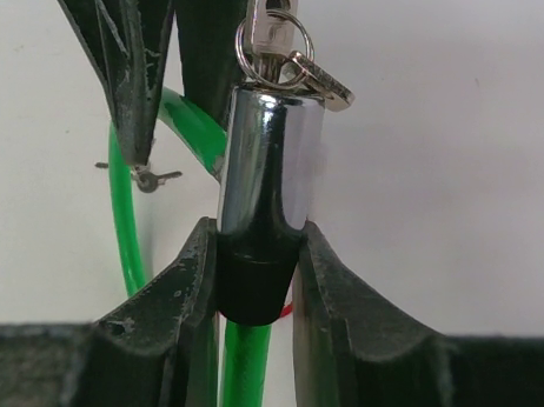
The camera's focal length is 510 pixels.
- What's the minimum gripper opening that fits around the chrome cylinder at (274, 124) (mm)?
= 20
- Tell me the distance from the viewpoint to the chrome cylinder at (274, 124). (in mm)
= 110
- how far away is the small silver key at (323, 85) from the camera in this shot
(in mm)
= 115
